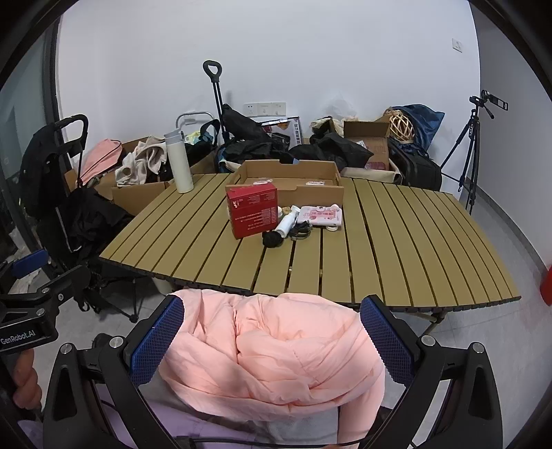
Judging by the image, how wide do you think the cardboard box at pixel (x=252, y=204) is? Answer: About 10.3 centimetres, judging by the image.
Give me the range from the camera to the cardboard box at pixel (x=252, y=204). Answer: The camera is 42.3 centimetres from the cardboard box at pixel (x=252, y=204).
